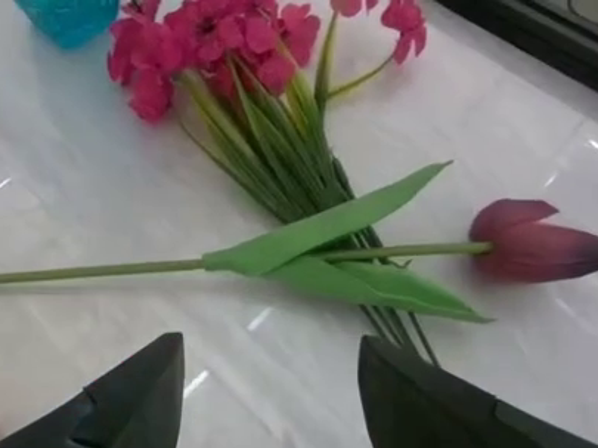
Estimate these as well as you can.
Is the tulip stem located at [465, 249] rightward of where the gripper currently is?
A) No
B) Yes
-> B
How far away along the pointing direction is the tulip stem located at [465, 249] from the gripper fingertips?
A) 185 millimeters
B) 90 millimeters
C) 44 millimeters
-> B
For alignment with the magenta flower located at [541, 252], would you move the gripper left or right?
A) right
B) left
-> A
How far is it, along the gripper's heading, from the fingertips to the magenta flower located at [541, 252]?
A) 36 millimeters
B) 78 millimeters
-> B
